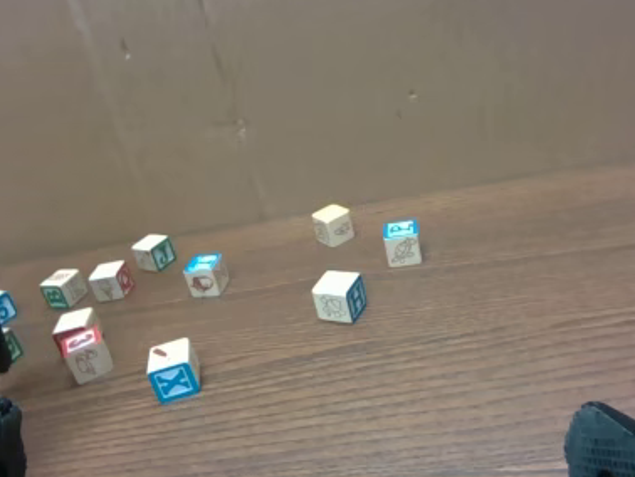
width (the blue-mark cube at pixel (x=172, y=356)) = 3.7 centimeters
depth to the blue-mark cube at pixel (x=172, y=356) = 39.8 centimeters
